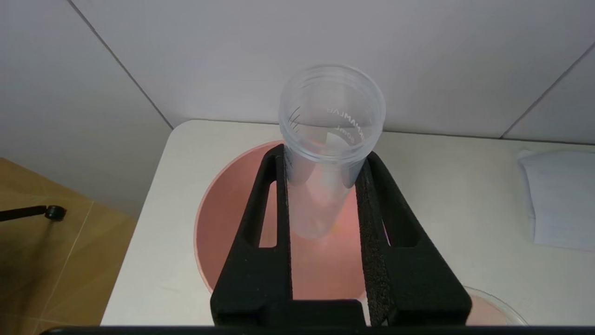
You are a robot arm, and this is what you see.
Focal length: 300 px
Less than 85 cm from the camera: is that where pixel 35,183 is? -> No
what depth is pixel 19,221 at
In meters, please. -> ~1.211 m
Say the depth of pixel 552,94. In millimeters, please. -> ~265 mm
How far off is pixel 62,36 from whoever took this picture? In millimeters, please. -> ~272 mm
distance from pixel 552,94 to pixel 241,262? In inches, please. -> ~12.6 in
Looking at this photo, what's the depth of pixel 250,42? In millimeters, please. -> ~256 mm
